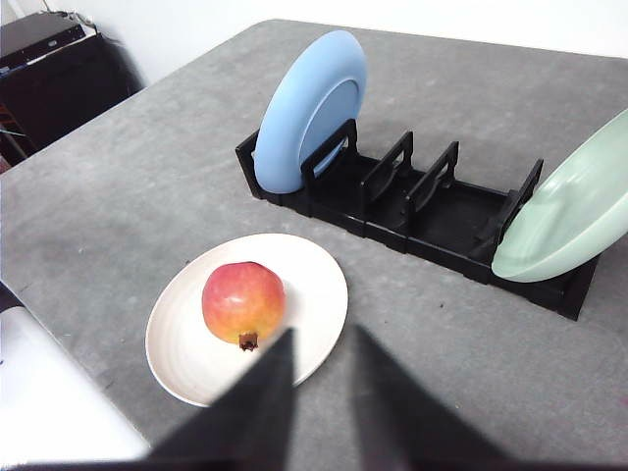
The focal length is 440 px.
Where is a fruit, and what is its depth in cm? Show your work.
Position in the image: (242, 293)
Edge pixels: (205, 284), (280, 321)
Apparent span = √((280 − 205)² + (321 − 284)²) = 84 px
Actual span ≈ 7.7 cm
Distance = focal length × actual span / apparent span = 440 × 7.7 / 84 = 40.3 cm
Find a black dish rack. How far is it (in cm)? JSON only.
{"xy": [447, 221], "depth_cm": 49.0}
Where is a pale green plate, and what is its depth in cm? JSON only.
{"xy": [574, 216], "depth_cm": 41.7}
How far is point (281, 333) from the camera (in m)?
0.43
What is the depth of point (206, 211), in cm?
59.5
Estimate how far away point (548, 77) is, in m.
0.66
